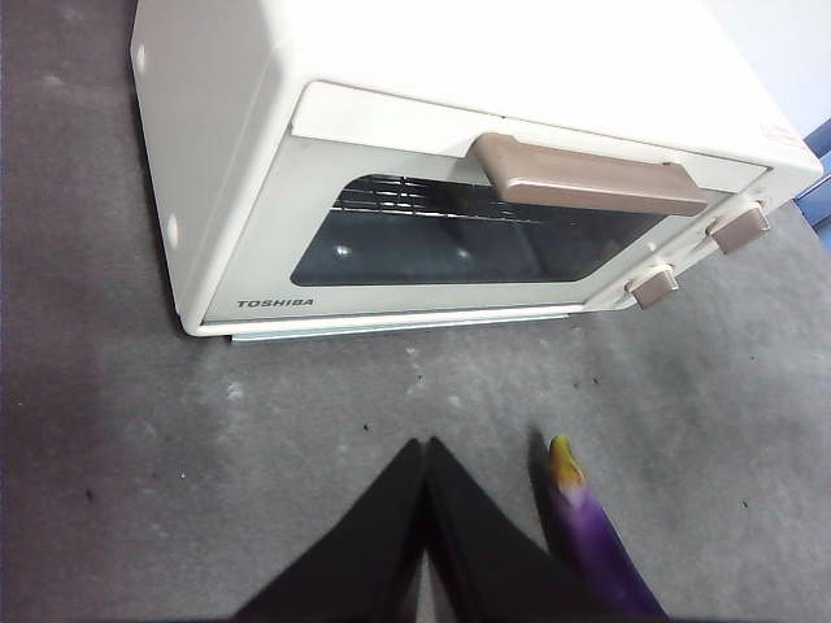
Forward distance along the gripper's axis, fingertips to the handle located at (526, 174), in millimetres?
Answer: 125 millimetres.
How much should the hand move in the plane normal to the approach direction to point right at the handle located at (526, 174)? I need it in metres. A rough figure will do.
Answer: 0.04 metres right, 0.04 metres up.
